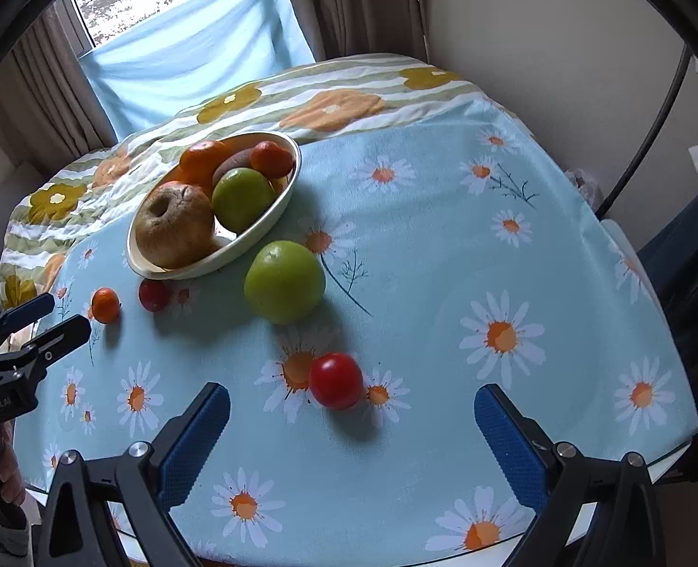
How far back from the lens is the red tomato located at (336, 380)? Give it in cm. 15.2 centimetres
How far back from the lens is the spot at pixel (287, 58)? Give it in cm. 114.7 centimetres
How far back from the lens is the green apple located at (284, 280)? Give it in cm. 16.6 centimetres
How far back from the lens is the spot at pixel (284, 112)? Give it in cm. 75.4 centimetres
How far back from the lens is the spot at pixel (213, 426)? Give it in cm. 9.0 centimetres
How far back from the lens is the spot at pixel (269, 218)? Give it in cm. 21.6 centimetres
